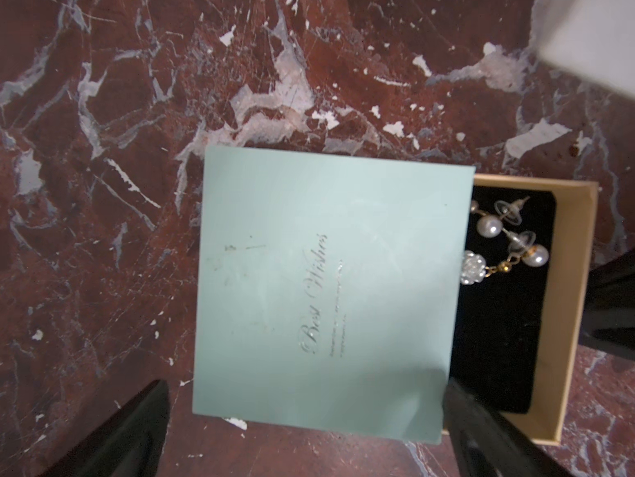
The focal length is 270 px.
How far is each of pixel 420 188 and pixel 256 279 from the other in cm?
6.3

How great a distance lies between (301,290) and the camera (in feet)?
0.318

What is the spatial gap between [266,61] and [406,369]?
0.135m

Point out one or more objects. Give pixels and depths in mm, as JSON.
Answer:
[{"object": "earrings", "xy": [511, 245], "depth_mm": 123}, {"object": "jewelry box", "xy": [323, 292], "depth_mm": 97}]

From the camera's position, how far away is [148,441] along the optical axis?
0.082 m

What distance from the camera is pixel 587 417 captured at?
5.30 inches

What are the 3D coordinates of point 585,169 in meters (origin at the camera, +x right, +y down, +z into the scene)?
(0.119, -0.029, 0.127)

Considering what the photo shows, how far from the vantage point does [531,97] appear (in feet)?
0.413

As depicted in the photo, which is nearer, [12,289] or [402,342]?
[402,342]

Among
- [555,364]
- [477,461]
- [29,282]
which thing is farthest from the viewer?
[29,282]

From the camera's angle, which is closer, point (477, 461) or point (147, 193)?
point (477, 461)

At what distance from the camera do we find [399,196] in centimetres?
9.4

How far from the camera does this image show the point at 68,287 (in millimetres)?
137

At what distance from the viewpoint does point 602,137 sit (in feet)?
0.414

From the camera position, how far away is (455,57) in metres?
0.125

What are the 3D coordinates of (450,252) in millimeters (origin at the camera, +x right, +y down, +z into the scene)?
(45, 4, 95)

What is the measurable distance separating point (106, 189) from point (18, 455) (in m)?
0.147

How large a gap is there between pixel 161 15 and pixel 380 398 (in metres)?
0.182
